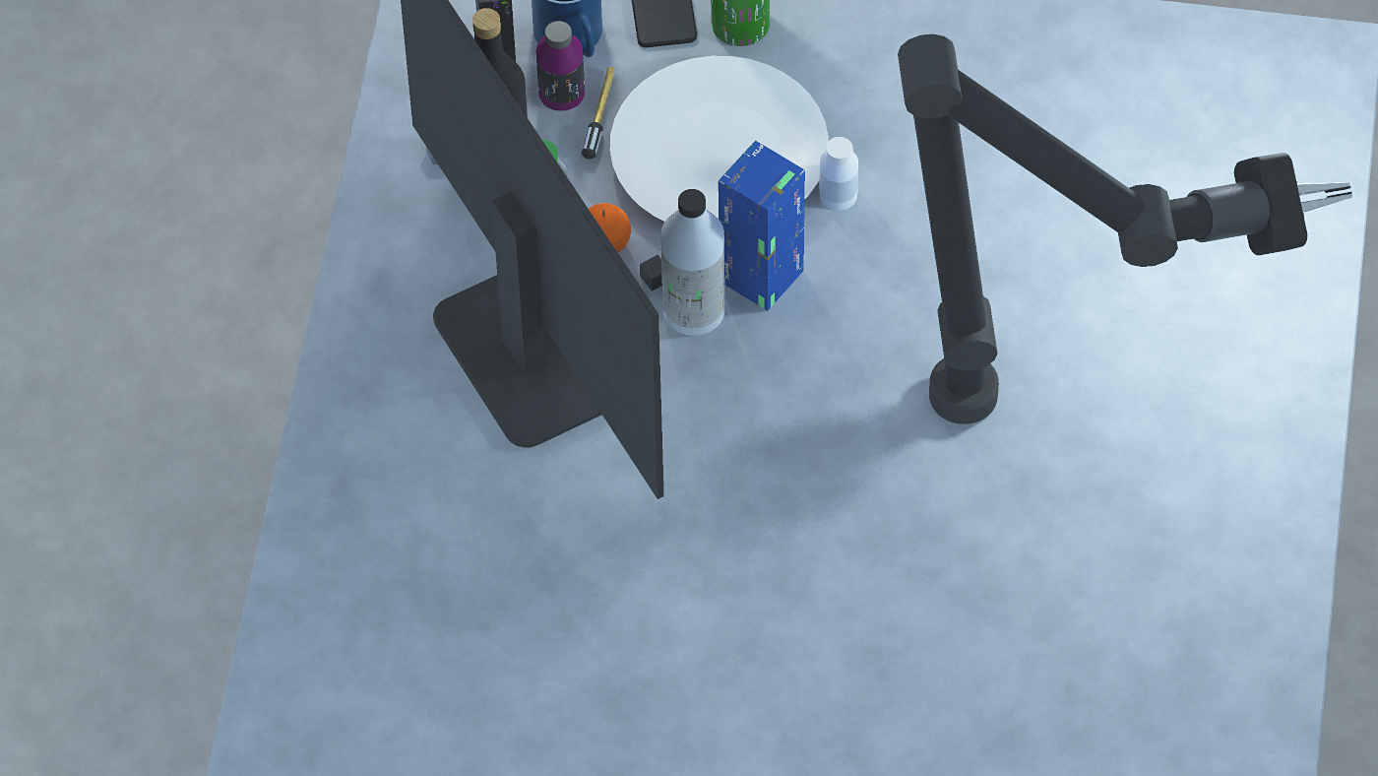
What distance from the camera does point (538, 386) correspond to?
558.4cm

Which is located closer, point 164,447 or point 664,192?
point 664,192

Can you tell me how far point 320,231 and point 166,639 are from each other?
648mm

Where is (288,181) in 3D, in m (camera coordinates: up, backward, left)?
(0.276, -6.735, 0.536)

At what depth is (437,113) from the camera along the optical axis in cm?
555.4

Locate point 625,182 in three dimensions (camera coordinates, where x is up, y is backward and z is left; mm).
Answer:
(234, -5720, 72)

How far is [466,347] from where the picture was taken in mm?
5613

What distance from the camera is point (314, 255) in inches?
262.54

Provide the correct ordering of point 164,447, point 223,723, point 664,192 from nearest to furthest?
point 223,723
point 664,192
point 164,447

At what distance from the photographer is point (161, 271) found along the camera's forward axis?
6.657 metres

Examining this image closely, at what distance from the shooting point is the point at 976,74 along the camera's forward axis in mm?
5824

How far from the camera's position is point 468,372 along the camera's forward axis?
18.358 feet

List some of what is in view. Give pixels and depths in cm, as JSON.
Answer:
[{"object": "bottle", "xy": [560, 68], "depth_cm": 573.5}, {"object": "monitor", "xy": [552, 262], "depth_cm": 537.8}]

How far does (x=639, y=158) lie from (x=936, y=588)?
2.149 feet

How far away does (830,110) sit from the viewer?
579.8cm

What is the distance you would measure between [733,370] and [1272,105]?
28.33 inches

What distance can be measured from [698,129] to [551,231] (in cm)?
49.8

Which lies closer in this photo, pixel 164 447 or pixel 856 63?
pixel 856 63
